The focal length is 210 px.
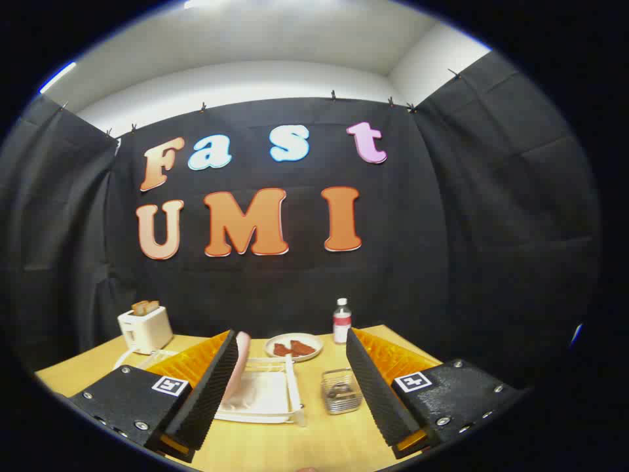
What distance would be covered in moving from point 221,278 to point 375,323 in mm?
686

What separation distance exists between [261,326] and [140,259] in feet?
2.183

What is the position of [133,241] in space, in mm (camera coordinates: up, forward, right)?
(-19, 747, -846)

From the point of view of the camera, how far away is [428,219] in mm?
878

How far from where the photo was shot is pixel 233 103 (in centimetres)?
89.1

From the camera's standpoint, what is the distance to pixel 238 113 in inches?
34.88

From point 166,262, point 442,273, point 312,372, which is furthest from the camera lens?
point 442,273

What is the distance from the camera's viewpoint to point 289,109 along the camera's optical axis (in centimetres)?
92.0

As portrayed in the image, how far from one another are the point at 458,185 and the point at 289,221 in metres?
0.806

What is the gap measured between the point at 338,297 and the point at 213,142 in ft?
3.225

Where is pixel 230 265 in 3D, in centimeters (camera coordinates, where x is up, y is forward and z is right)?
(-13.1, 79.5, -32.8)

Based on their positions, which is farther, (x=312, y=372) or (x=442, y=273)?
(x=442, y=273)

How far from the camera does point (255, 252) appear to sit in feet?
2.659

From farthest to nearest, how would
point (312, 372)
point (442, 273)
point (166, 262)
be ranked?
point (442, 273) > point (166, 262) > point (312, 372)

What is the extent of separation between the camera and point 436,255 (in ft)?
2.817

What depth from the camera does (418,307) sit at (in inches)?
33.04

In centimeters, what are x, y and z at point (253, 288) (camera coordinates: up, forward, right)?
(-23.8, 79.5, -23.8)

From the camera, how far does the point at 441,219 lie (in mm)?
875

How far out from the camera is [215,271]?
2.574 ft

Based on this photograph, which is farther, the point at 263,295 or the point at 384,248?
the point at 384,248

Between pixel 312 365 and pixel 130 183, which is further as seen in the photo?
pixel 130 183

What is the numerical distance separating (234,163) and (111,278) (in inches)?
35.30

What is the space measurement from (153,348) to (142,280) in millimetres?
454
